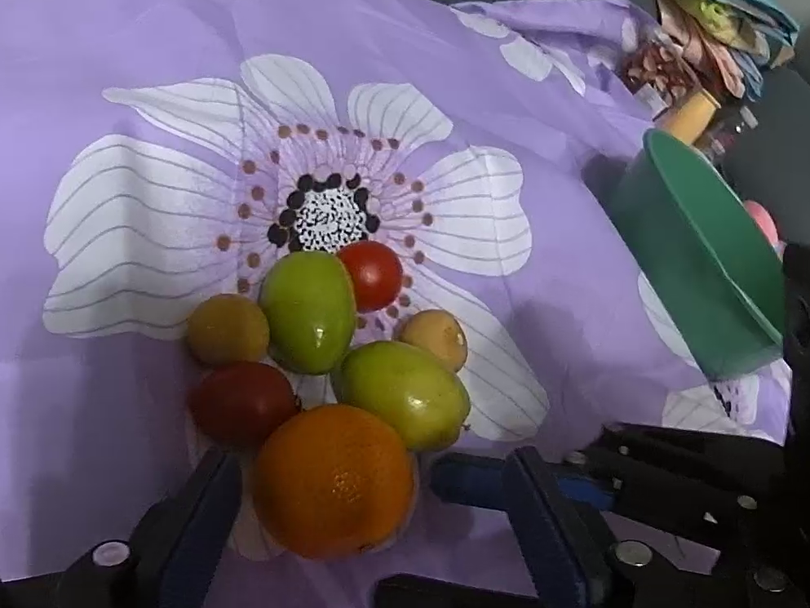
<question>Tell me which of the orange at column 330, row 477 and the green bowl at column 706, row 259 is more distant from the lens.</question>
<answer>The green bowl</answer>
